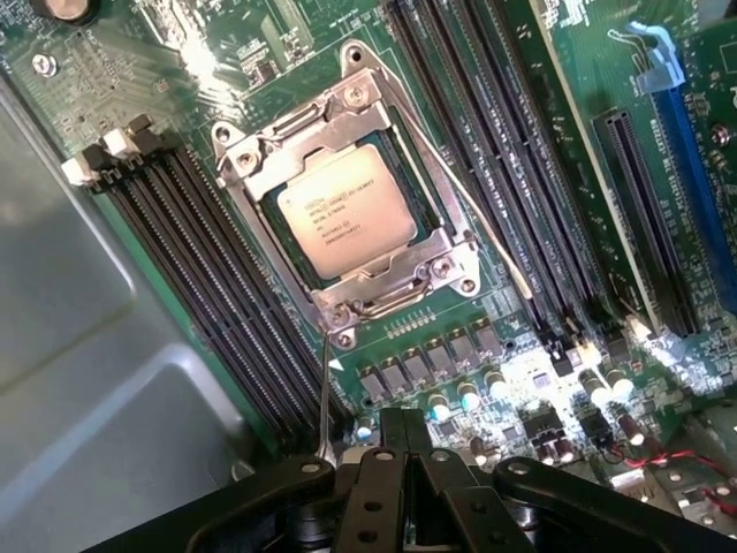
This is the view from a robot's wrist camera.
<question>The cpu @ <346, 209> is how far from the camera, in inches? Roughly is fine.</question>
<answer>Depth: 7 inches.</answer>
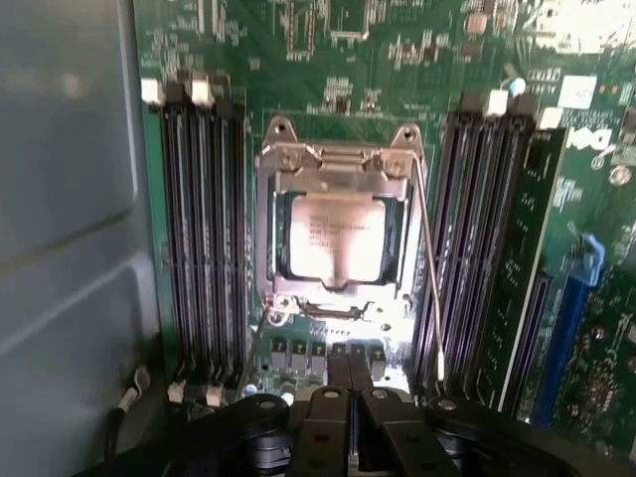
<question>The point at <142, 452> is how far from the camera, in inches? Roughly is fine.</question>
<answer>Depth: 3 inches.</answer>
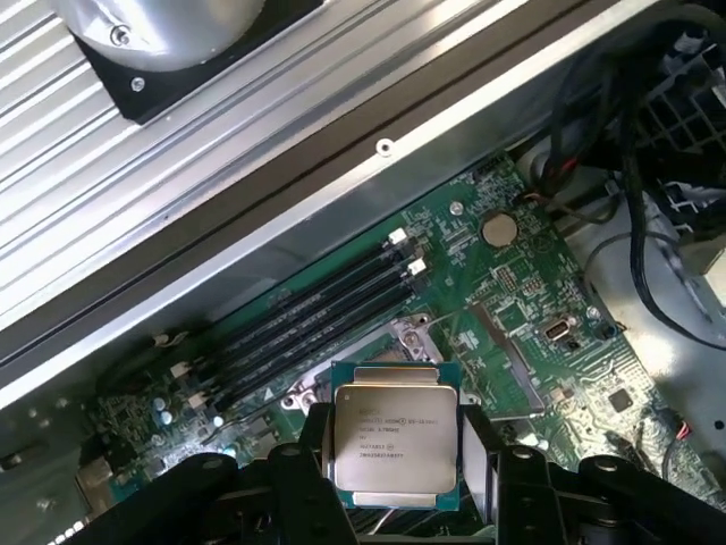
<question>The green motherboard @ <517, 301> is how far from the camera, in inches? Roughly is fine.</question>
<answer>Depth: 10 inches.</answer>
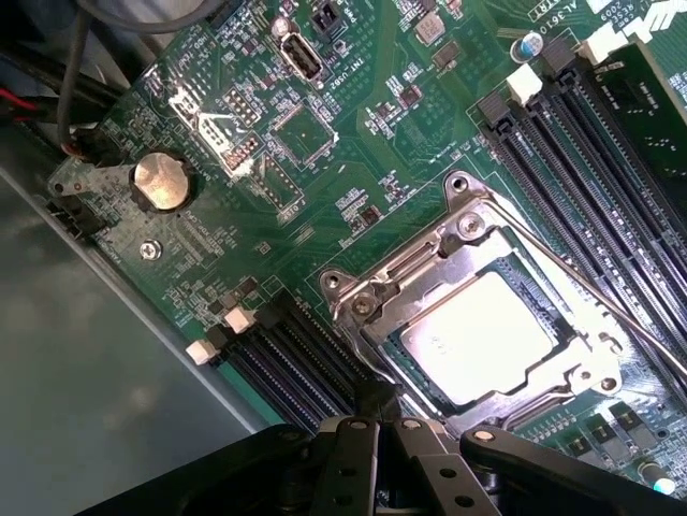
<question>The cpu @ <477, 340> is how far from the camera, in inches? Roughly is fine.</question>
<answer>Depth: 6 inches.</answer>
